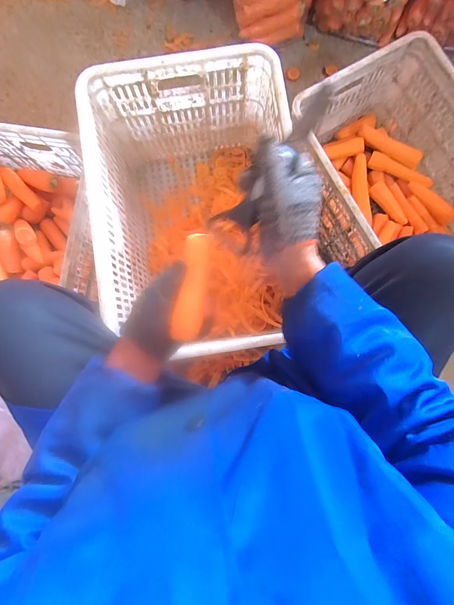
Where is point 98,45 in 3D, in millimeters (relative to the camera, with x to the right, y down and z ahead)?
(-430, -860, 966)

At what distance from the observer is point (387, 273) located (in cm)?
39.3

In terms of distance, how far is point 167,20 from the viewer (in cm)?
97.4

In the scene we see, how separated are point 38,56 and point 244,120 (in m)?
0.74

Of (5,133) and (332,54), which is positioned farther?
(332,54)

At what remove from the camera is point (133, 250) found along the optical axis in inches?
30.05

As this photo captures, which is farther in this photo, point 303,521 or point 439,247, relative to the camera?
point 439,247

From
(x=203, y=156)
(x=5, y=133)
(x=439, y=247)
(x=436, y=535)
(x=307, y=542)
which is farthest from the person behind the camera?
(x=203, y=156)

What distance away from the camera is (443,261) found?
14.06 inches

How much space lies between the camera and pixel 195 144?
86.4 cm

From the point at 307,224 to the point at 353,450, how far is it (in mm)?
216

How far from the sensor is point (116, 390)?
13.36 inches

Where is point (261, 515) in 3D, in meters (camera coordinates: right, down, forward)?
(0.023, 0.138, 0.187)

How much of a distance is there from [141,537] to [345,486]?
0.14m

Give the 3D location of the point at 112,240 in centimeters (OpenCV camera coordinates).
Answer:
(-24.5, -13.3, 61.8)

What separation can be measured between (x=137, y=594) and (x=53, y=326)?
1.085 feet

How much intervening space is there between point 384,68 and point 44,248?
3.308 feet

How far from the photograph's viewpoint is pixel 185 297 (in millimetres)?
357

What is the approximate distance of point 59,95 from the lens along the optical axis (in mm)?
947

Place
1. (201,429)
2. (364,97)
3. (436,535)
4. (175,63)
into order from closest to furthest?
(436,535), (201,429), (175,63), (364,97)

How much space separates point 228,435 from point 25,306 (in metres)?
0.34

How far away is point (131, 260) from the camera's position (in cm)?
72.9
